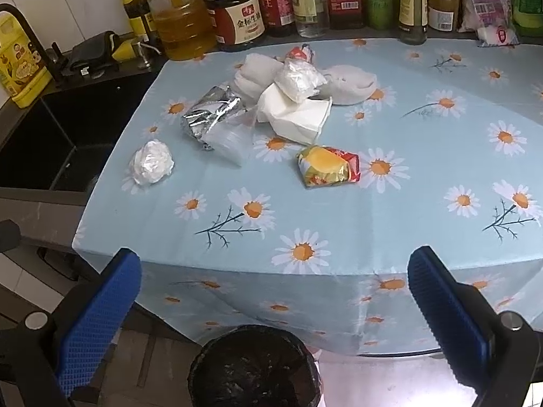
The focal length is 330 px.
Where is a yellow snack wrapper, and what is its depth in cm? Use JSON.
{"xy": [327, 168], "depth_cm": 35.2}
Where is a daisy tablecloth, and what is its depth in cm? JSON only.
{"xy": [438, 214], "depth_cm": 30.8}
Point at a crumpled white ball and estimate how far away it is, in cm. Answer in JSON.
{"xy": [152, 161], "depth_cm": 38.8}
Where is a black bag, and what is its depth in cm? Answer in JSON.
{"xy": [253, 385], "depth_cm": 60.7}
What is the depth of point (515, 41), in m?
0.48
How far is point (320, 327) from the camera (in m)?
0.45
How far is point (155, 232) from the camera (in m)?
0.36
